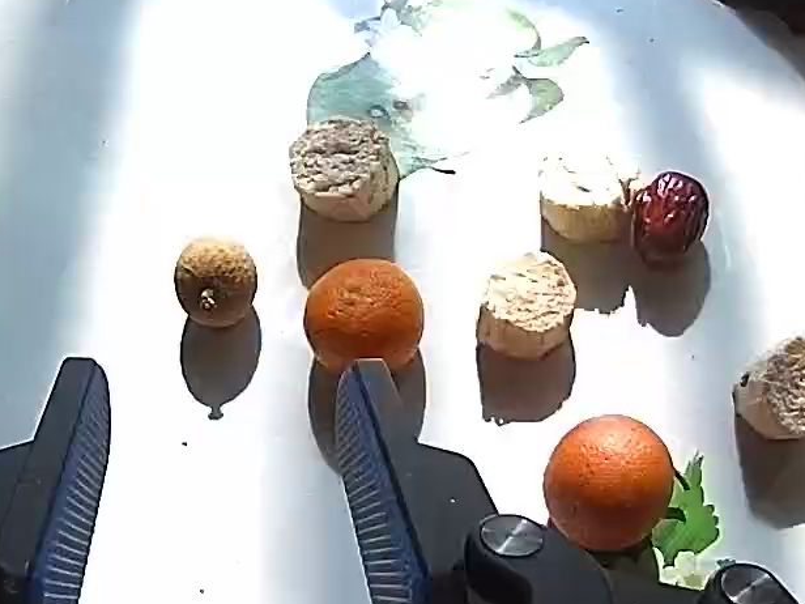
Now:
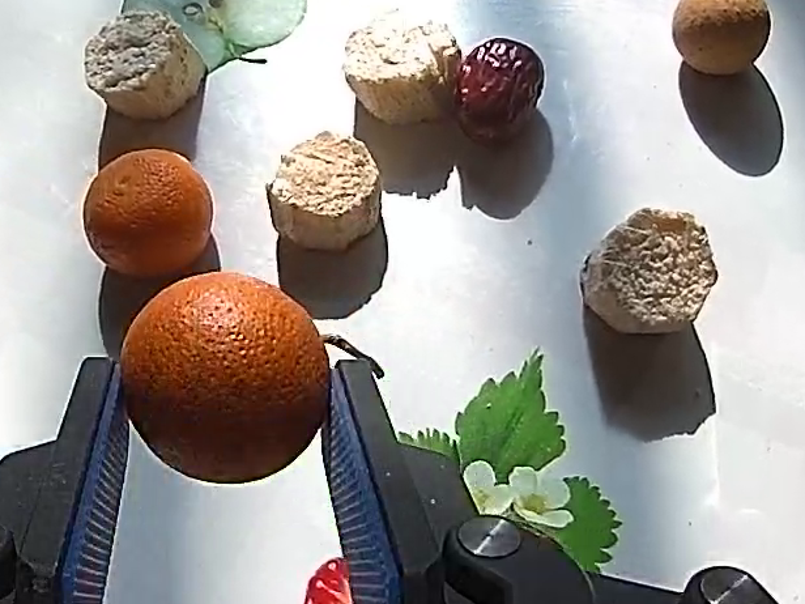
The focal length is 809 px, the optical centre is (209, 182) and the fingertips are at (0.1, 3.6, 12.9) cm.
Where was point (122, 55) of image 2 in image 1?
[330, 160]
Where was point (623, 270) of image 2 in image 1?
[778, 388]
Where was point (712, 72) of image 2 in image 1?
out of view
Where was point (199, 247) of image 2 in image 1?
[413, 352]
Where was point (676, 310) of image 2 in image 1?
out of view
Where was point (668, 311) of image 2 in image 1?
out of view
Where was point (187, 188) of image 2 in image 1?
[412, 301]
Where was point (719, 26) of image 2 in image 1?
out of view
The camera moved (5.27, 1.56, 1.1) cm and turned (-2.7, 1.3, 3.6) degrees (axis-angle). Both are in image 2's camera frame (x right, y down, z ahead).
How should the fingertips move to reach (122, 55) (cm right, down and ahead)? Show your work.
Same point in image 1: (330, 160)
Lens distortion: small
With the camera's turn undone = (330, 160) rotated by (2.7, -1.3, -3.6) degrees = (309, 115)
Shift in x = 309 - 122 = 187 px
Pixels from centre = 309 - 209 = 100 px
Depth = (focal length * move right - pixels from centre * move ahead) / shift = (809 * 5.27 - 100 * 1.1) / 187 = (4263.43 - 110) / 187 = 4153.43 / 187 = 22.2 cm
Right of the camera = (x - centre x) * depth / focal length = (122 - 209) * 22.2 / 809 = -2.4 cm
Down from the camera = (y - centre y) * depth / focal length = (55 - 182) * 22.2 / 809 = -3.5 cm
From the fingertips = (right, down, depth) - fingertips = (-2.4, -3.5, 22.2) - (0.1, 3.6, 12.9) = (-2.5, -7.1, 9.3) cm
Between the fingers? no
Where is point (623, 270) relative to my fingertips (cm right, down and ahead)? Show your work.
Same point in image 1: (778, 388)
Lens distortion: too large to triangulate
Depth by eye: about 15.2 cm
Right of the camera: about 8.6 cm
Down from the camera: about 1.8 cm
From the fingertips = (right, down, depth) - fingertips = (8.6, 1.8, 15.2) - (0.1, 3.6, 12.9) = (8.5, -1.8, 2.3) cm
Between the fingers? no
